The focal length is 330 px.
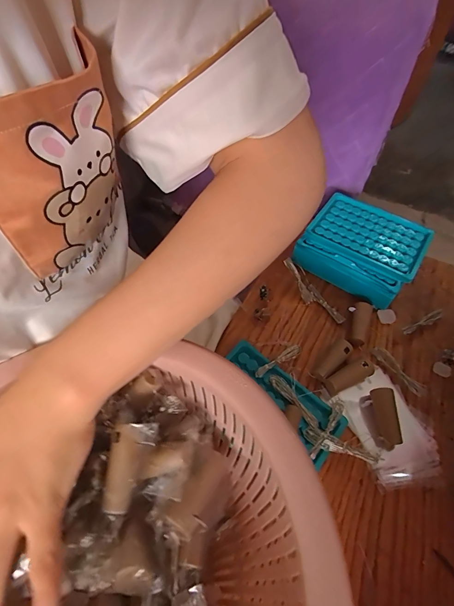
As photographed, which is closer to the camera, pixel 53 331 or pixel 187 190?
pixel 53 331

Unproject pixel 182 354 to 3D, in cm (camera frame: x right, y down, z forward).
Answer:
(-3.2, 3.6, 23.0)

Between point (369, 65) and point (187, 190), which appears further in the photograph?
point (187, 190)

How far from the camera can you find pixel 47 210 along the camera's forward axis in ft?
0.62

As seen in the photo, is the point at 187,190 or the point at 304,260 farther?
the point at 187,190

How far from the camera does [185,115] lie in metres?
0.19

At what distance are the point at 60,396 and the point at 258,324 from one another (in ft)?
0.80

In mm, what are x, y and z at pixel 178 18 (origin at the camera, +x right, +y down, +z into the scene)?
(-23, -135, 155)

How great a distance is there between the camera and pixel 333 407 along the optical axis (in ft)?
1.06

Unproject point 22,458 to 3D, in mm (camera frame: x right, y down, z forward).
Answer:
(-111, 85, 179)

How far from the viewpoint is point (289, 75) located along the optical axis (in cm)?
18.9

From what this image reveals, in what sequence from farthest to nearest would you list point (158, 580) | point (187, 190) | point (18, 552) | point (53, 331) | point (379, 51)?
point (187, 190) → point (379, 51) → point (53, 331) → point (158, 580) → point (18, 552)

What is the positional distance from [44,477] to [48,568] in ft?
0.14

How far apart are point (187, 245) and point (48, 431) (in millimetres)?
133

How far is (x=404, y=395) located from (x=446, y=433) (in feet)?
0.17

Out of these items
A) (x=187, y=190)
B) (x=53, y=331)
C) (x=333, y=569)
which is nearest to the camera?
(x=333, y=569)

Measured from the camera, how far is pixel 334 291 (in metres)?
0.42

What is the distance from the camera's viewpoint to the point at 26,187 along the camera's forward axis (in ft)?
0.58

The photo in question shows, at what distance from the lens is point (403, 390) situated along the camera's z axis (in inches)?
13.37

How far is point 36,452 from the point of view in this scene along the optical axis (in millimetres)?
180

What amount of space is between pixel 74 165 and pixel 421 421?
1.223ft

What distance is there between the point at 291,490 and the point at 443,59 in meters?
2.80

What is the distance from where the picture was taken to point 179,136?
19.6cm
